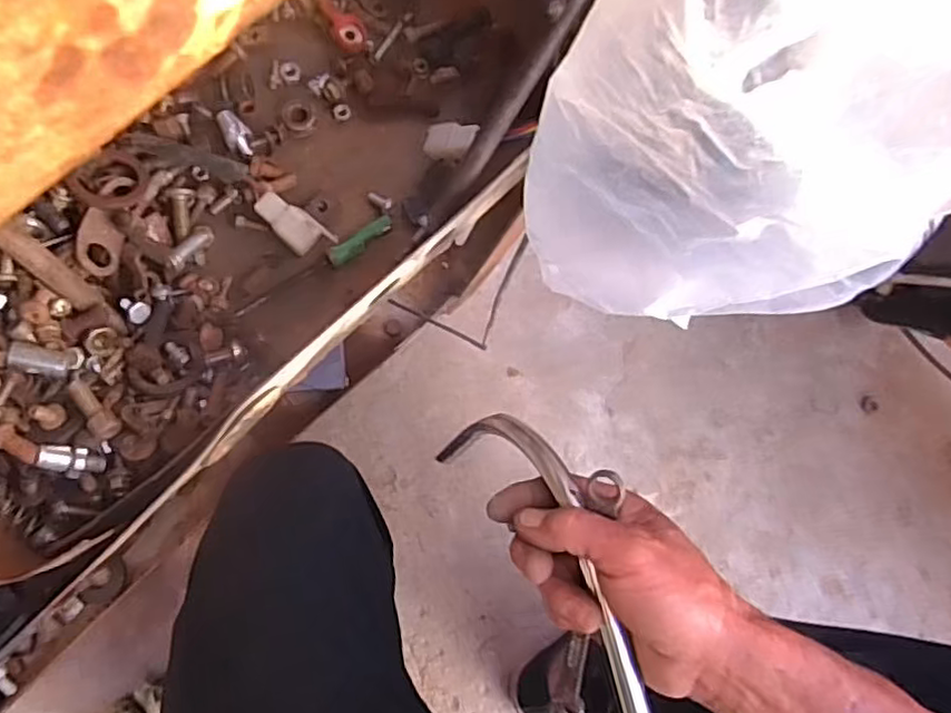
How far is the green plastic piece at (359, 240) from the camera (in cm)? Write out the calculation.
Edge pixels: (328, 262), (392, 220)
Actual size ≈ 3.6 cm
Size in the image = √((392 - 328)² + (262 - 220)²) = 77 px
Focal length ≈ 690 px
Distance = focal length × actual size / size in the image = 690 × 3.6 / 77 = 32.3 cm
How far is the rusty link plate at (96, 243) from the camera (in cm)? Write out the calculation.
Edge pixels: (99, 209), (99, 279)
Actual size ≈ 3.1 cm
Size in the image = 279 - 209 = 70 px
Distance = focal length × actual size / size in the image = 690 × 3.1 / 70 = 30.6 cm
